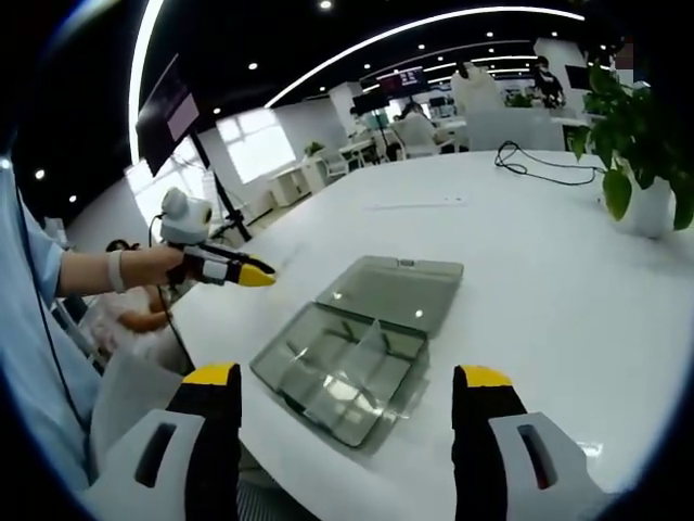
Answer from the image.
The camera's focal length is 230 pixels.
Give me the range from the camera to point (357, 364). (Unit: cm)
It's 21.6 centimeters away.
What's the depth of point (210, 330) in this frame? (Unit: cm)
40.1 centimeters or so.
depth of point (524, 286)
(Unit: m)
Looks like 0.222 meters.
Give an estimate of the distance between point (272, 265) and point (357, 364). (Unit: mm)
About 395 millimeters.
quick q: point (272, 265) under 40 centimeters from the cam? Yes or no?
No
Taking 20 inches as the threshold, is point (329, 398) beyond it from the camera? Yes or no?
No
